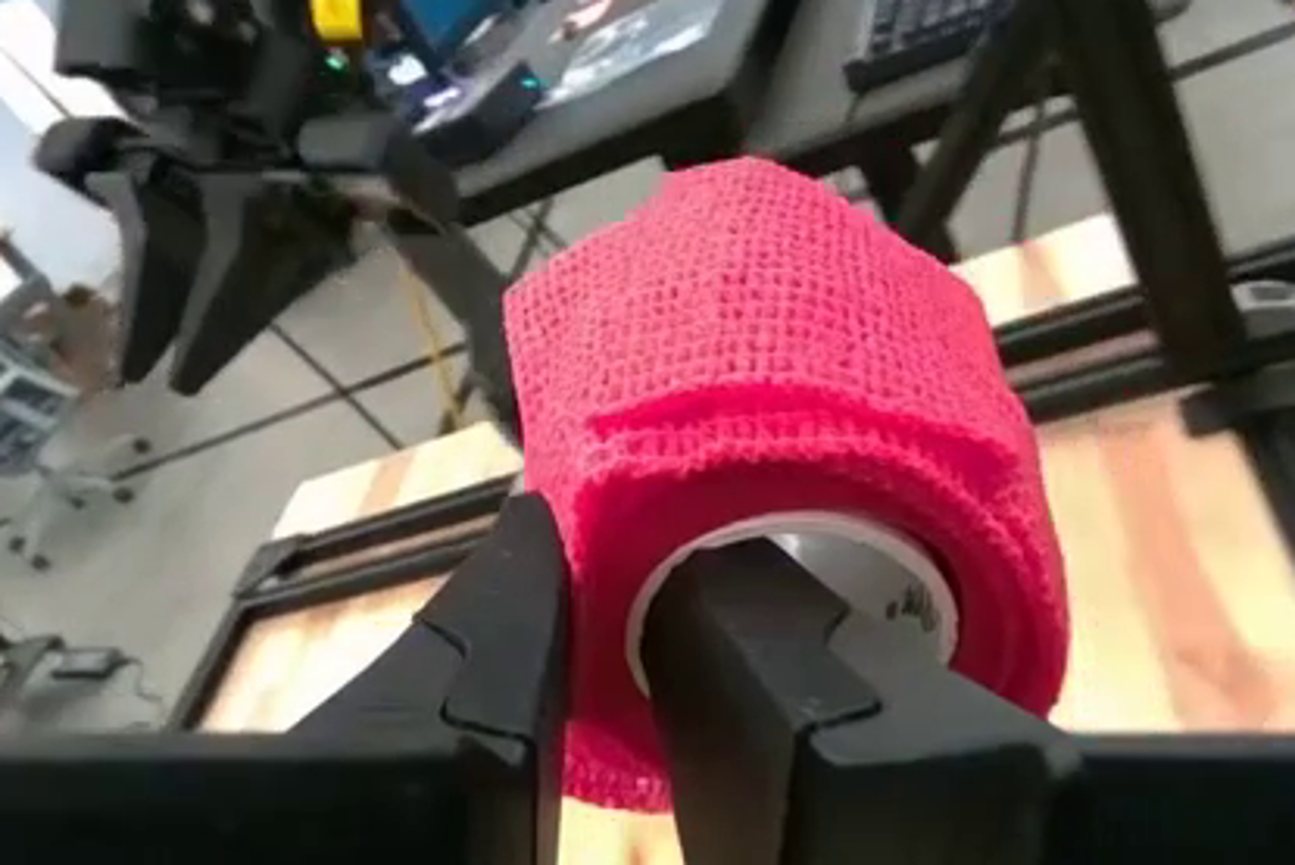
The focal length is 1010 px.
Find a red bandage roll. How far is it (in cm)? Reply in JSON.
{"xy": [759, 376], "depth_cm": 9.3}
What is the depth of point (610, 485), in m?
0.090
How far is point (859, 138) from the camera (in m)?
0.851
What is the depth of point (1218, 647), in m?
0.423
